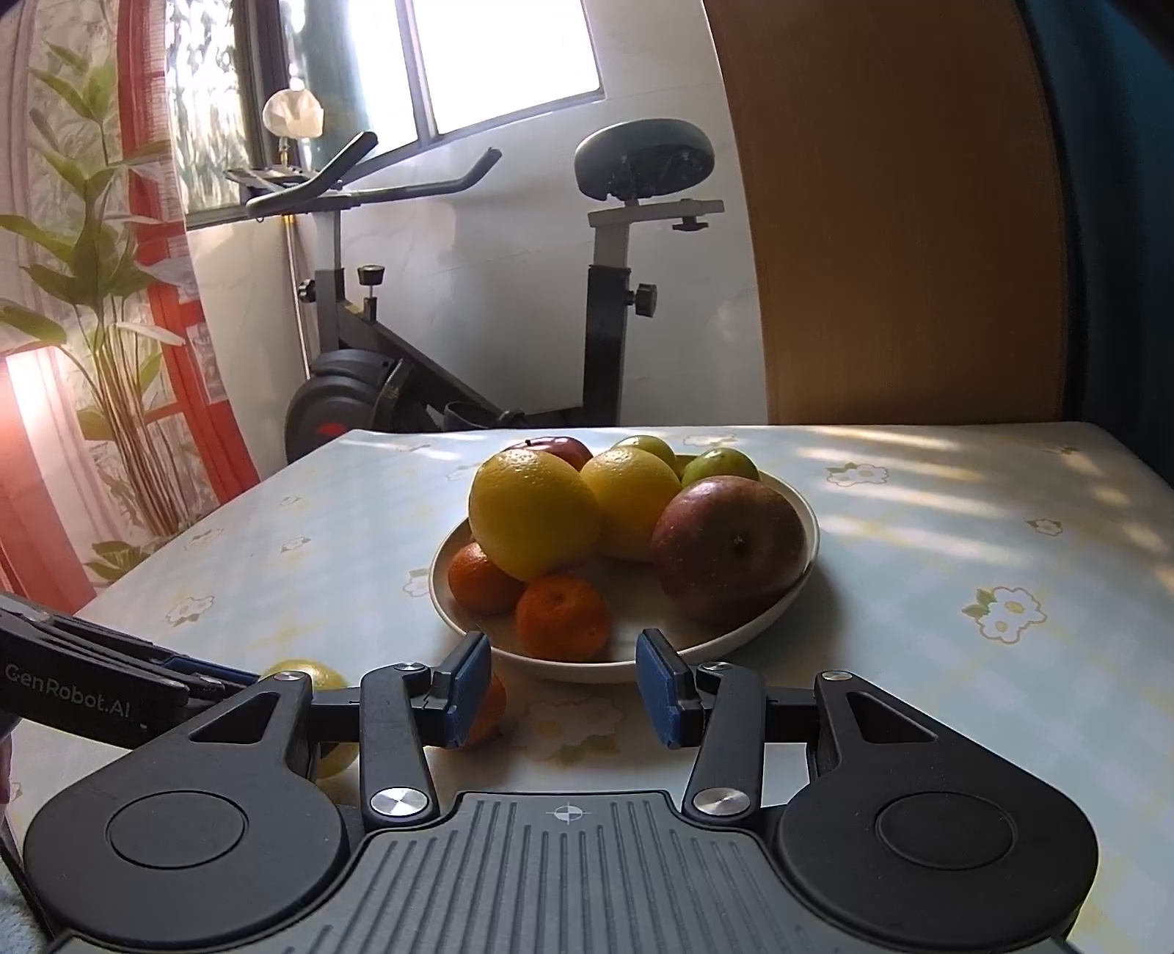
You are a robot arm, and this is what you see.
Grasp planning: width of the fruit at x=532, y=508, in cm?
About 5.5 cm.

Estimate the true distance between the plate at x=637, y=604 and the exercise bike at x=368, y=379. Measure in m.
About 0.917 m.

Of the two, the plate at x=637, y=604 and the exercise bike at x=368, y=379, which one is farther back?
The exercise bike.

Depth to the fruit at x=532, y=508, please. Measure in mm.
About 230 mm.

